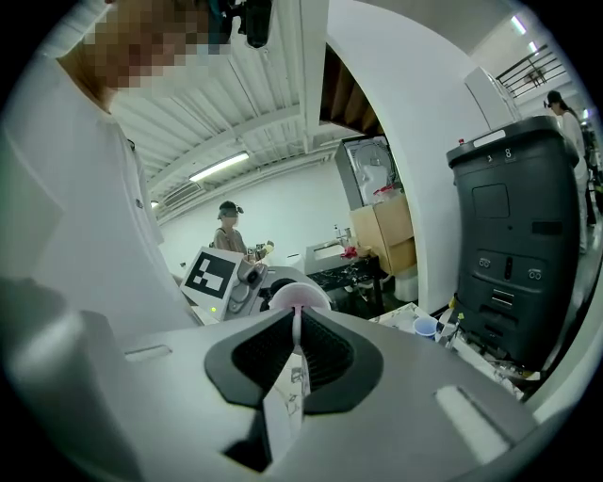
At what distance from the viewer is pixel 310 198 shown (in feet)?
10.128

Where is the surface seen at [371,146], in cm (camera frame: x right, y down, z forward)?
(79.5, -104.7, 133.7)

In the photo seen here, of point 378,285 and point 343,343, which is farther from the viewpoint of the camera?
point 378,285

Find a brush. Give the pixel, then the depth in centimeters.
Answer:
[296, 324], 9.8 centimeters

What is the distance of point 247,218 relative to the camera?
125.44 inches

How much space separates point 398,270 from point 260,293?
90.7 cm

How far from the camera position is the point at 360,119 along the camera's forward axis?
5.329ft

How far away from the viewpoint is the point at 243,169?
294.3 cm

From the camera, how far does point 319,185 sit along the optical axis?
10.009 feet

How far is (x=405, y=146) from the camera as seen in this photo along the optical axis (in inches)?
22.59

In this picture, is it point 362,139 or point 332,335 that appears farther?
point 362,139

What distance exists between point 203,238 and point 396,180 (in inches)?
158.97

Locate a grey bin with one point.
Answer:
(513,235)

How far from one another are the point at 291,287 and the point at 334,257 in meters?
0.972

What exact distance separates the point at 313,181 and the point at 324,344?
328.4 centimetres

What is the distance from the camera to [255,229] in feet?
10.488

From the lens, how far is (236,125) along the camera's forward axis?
63.81 inches

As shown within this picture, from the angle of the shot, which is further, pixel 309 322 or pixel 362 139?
pixel 362 139

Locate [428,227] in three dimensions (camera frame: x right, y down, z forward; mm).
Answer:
(691, -64, 619)
